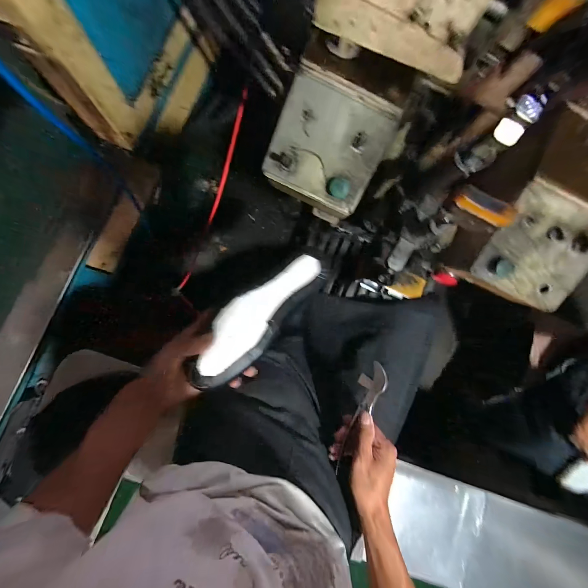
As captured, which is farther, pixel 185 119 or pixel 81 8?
pixel 185 119

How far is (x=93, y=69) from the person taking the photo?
1.496 ft

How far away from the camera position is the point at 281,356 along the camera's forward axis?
53.0 cm

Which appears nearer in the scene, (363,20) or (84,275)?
(363,20)

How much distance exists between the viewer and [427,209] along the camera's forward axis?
0.620 meters

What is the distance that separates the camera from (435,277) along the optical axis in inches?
33.54

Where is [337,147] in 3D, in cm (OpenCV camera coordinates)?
(9.5, -32.2, 59.2)

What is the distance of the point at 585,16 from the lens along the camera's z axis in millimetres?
466

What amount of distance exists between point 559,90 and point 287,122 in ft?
1.781

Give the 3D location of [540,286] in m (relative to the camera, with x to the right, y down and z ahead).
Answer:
(0.579, -0.017, 0.631)

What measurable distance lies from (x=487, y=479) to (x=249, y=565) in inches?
53.41

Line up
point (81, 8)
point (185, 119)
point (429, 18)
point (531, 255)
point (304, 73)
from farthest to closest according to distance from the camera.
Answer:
point (185, 119) → point (531, 255) → point (304, 73) → point (81, 8) → point (429, 18)

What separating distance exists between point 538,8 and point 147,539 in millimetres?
667

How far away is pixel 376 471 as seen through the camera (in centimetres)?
38.6

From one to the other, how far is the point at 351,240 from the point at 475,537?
962mm

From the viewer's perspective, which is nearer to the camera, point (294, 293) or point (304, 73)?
point (294, 293)

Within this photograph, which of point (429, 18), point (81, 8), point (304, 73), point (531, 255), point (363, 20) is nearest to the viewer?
point (429, 18)

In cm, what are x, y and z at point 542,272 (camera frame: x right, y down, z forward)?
(57.5, -5.1, 62.2)

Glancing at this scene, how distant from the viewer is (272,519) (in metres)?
0.336

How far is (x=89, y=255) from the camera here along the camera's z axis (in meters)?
0.611

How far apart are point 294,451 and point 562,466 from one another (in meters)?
1.045

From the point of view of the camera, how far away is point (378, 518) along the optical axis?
1.219 ft

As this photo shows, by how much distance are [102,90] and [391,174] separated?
895mm
